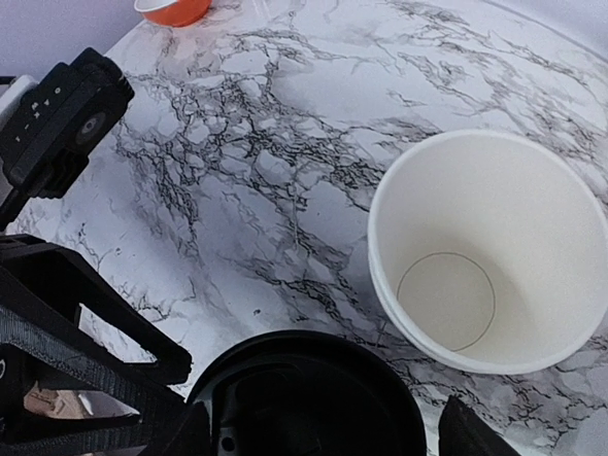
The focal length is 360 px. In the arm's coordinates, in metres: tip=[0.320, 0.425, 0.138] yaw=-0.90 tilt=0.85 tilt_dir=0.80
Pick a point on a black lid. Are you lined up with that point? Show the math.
Black lid: pixel (310, 421)
Going straight down, the gripper lands at: (329, 420)
Offset right in the picture ≈ -0.006 m
Offset up in the picture ≈ 0.000 m
Picture right, in the arm's axes = (cos(yaw), sin(yaw)) = (cos(-0.90), sin(-0.90)) = (0.622, -0.783)
Picture up, in the arm's axes = (-sin(yaw), cos(yaw)) = (0.783, 0.622)
Move = offset right × picture right + offset up × picture up = -0.006 × (0.622, -0.783) + 0.000 × (0.783, 0.622) = (-0.004, 0.005) m
New position = tip + move = (0.320, 0.425) + (-0.004, 0.005) = (0.316, 0.430) m
Distance to move = √((-0.004)² + 0.005²) = 0.006 m
Lined up (within 0.02 m)? 0.006 < 0.02, so yes
